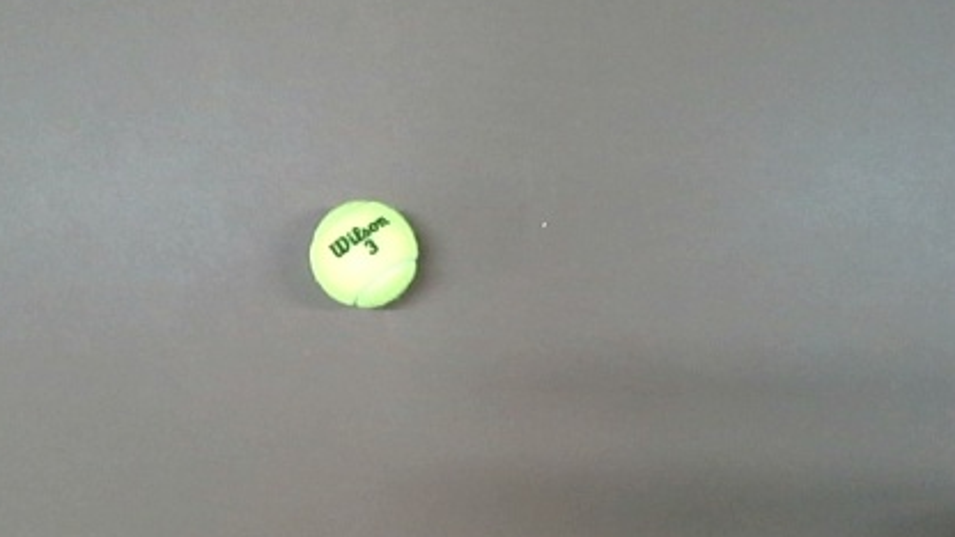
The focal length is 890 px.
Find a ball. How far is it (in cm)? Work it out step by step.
Location: (366, 251)
Edges: (363, 200), (363, 306)
Size in pixels = 306 - 200 = 106 px
Real size ~ 6.6 cm
Distance from the camera = focal length * real size / size in pixels = 890 * 6.6 / 106 = 55.4 cm
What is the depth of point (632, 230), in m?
0.600
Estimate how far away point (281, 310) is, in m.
0.613
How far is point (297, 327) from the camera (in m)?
0.614
